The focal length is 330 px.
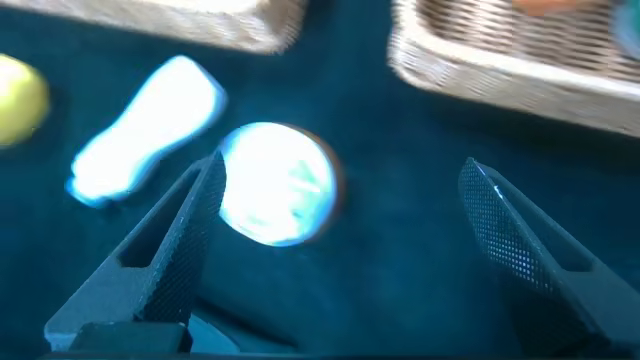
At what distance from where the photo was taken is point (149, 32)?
27.0 cm

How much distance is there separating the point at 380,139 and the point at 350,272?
0.103 m

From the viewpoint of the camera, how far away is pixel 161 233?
0.090 m

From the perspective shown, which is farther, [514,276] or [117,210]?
[117,210]

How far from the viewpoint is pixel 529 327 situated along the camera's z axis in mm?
84

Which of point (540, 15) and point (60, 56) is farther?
point (60, 56)

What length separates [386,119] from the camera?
0.791ft

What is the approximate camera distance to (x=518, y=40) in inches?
8.78

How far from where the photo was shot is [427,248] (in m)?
0.237

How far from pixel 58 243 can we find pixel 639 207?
45.4 cm

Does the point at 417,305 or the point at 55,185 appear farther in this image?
the point at 55,185

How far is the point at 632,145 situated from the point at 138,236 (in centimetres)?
29.3

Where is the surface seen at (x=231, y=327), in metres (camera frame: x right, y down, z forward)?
(-0.069, 0.116, 0.260)

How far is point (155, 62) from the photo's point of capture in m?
0.271

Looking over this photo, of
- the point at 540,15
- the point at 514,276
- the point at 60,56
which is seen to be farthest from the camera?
the point at 60,56

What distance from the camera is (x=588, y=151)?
0.220 m

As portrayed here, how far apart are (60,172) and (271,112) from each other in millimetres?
200

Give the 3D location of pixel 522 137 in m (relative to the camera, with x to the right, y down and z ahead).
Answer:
(0.144, -0.032, 0.227)

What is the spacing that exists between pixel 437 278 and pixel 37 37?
1.302 ft

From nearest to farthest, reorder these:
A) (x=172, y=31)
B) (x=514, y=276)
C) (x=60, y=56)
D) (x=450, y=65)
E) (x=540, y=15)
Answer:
1. (x=514, y=276)
2. (x=450, y=65)
3. (x=540, y=15)
4. (x=172, y=31)
5. (x=60, y=56)

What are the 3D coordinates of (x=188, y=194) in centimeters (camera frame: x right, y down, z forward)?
(-4.0, 0.3, 10.1)

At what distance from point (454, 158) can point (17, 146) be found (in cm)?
37.7

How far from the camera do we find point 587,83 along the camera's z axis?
159 millimetres
